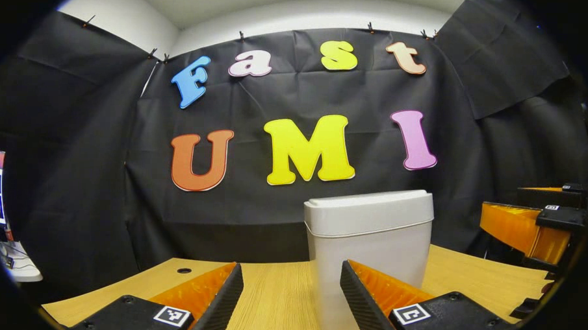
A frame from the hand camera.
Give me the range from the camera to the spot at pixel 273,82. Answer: 86.6 centimetres
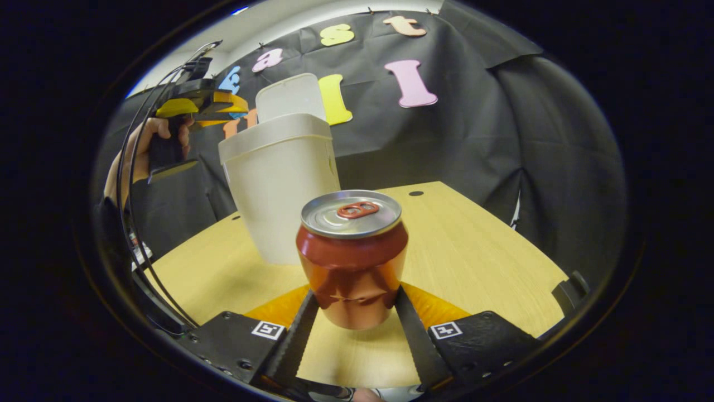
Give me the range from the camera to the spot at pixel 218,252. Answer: 40.9 centimetres
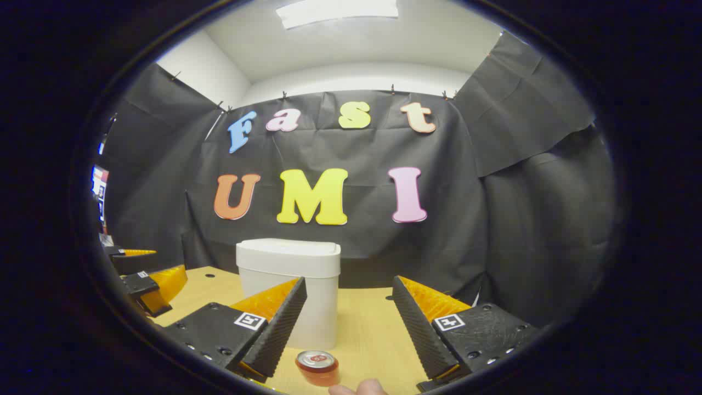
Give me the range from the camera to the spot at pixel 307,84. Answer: 136.4 centimetres
